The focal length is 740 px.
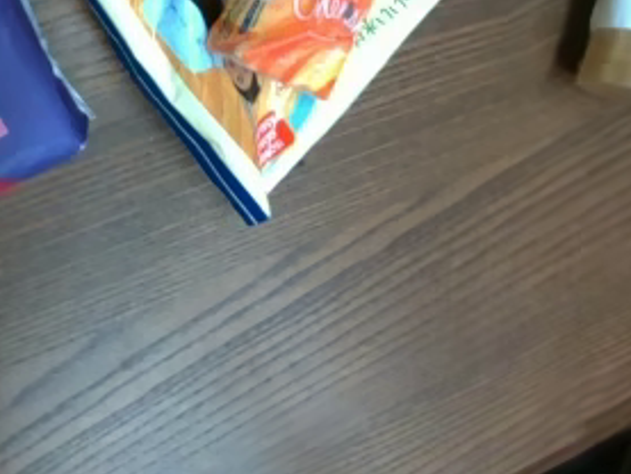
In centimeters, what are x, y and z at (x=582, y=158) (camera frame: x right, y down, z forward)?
(14.1, -4.3, 41.6)

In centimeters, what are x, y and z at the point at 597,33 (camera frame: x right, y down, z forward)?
(13.5, -9.9, 37.2)

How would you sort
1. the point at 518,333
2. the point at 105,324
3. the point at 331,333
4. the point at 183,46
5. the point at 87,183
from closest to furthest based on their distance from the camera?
the point at 183,46 < the point at 87,183 < the point at 105,324 < the point at 331,333 < the point at 518,333

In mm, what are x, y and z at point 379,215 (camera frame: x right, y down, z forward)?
(31, -11, 379)

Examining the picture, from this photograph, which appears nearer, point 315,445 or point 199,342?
point 199,342

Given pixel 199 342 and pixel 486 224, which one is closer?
pixel 199 342

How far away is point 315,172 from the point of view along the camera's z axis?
0.36 meters

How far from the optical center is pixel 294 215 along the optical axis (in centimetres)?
36.2

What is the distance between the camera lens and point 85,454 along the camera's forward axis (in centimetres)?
35.8

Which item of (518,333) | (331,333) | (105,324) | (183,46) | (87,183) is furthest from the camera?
(518,333)

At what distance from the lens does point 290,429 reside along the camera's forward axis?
398mm

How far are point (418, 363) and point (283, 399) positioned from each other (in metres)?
0.08

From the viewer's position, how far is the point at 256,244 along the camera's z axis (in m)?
0.36

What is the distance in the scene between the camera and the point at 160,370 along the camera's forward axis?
1.179 feet

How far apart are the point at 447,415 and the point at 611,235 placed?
0.14m

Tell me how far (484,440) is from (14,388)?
0.878 ft

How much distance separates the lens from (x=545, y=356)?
1.471ft

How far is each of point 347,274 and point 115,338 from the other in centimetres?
12.0

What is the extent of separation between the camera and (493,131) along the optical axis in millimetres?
390

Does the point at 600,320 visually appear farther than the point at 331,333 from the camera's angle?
Yes

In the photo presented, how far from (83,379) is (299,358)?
0.11 metres

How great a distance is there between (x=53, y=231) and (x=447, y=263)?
204 millimetres

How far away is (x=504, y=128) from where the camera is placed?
392 millimetres
